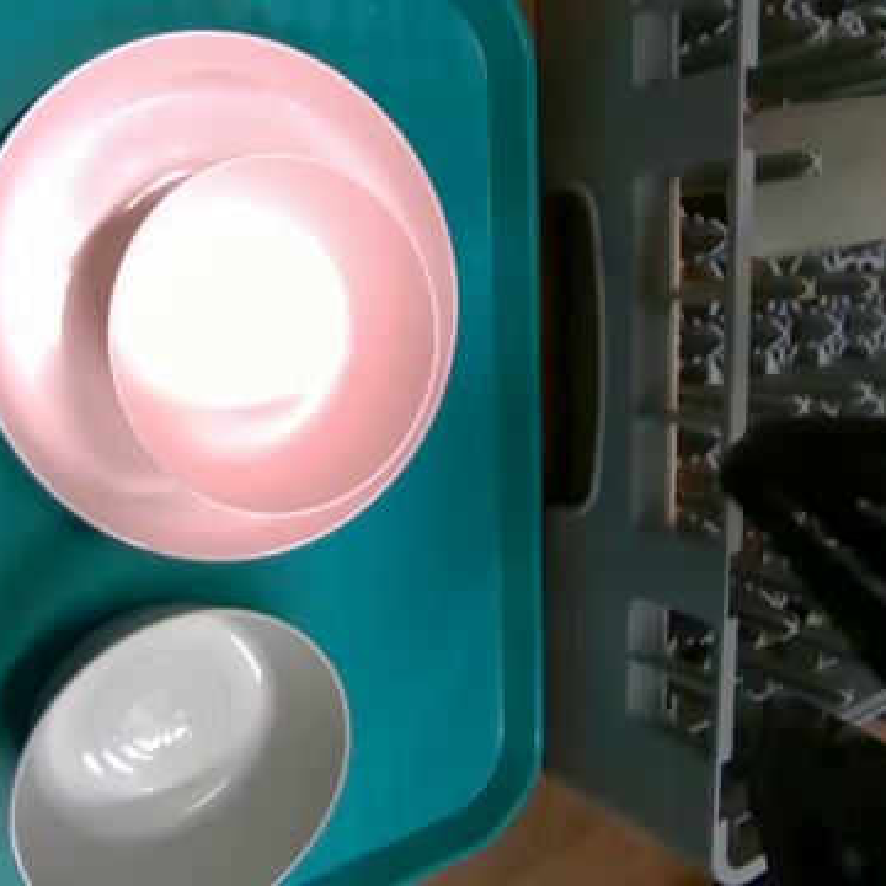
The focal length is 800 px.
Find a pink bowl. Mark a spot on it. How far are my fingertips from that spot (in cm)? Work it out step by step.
Where the fingertips would meet: at (363, 727), depth ≈ 9.5 cm
Pink bowl: at (274, 343), depth ≈ 31.1 cm
Ahead = object depth − fingertip depth = 31.1 − 9.5 = 21.6 cm
Right of the fingertips ≈ -3.7 cm
Down from the fingertips ≈ -7.3 cm
Straight-line distance = √(ahead² + right² + down²) = √(21.6² + (-3.7)² + (-7.3)²) = 23.1 cm
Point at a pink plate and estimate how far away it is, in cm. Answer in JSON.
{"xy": [190, 99], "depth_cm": 28.0}
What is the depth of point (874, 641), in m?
0.219
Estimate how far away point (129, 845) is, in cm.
30.3
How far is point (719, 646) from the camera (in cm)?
33.4
